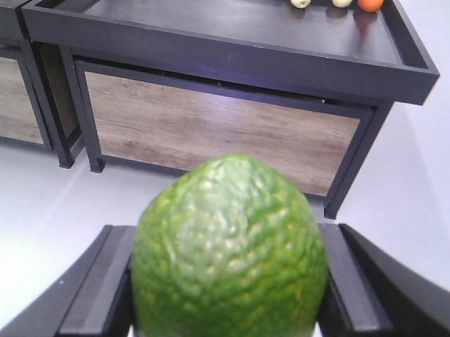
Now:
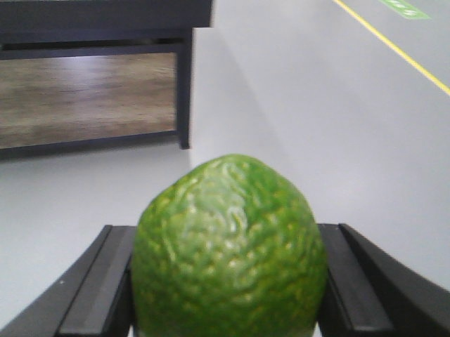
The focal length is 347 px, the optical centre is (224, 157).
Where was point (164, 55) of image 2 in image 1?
[347, 120]
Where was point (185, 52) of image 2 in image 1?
[371, 122]
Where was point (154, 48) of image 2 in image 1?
[337, 111]
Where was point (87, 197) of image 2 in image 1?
hidden
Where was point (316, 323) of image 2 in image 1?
on the gripper
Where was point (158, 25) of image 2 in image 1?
[356, 94]
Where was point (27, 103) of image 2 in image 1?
[193, 134]
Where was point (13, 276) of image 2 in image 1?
hidden
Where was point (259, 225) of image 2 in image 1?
moved
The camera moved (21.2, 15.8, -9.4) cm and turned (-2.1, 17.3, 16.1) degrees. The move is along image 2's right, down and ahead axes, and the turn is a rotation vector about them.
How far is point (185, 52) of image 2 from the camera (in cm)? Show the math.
Match in image 1: (371, 122)
Lens distortion: small
Without the rotation = (371, 122) rotated by (2.1, -17.3, -16.1) degrees = (244, 89)
Shift in x = 244 - 185 = 59 px
Pixels from centre = 244 - 224 = 20 px
Depth = (focal length * move right - pixels from centre * move ahead) / shift = (347 * 21.2 - 20 * (-9.4)) / 59 = (7356.4 - (-188)) / 59 = 7544.4 / 59 = 127.9 cm
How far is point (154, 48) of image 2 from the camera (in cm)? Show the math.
Match in image 1: (337, 111)
Lens distortion: small
Without the rotation = (337, 111) rotated by (2.1, -17.3, -16.1) degrees = (212, 86)
Shift in x = 212 - 154 = 58 px
Pixels from centre = 212 - 224 = -12 px
Depth = (focal length * move right - pixels from centre * move ahead) / shift = (347 * 21.2 - (-12) * (-9.4)) / 58 = (7356.4 - 112.8) / 58 = 7243.6 / 58 = 124.9 cm
